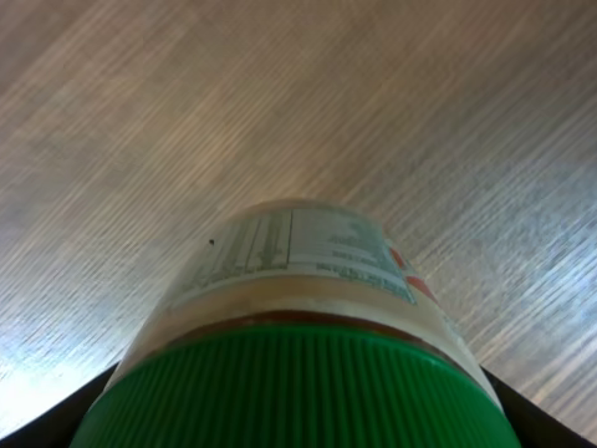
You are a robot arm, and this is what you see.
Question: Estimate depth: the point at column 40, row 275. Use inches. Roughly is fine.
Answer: 7 in.

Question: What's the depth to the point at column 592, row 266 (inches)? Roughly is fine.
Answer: 7 in.

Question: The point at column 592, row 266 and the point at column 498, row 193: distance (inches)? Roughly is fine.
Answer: 2 in.

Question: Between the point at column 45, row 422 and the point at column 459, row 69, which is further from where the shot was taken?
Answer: The point at column 459, row 69.

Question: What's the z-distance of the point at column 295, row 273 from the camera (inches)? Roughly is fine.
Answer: 3 in.

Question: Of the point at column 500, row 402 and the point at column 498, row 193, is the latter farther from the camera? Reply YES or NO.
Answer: YES.

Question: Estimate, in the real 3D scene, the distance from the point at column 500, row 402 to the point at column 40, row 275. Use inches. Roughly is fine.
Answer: 7 in.

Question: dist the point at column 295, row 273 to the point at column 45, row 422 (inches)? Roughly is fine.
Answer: 2 in.

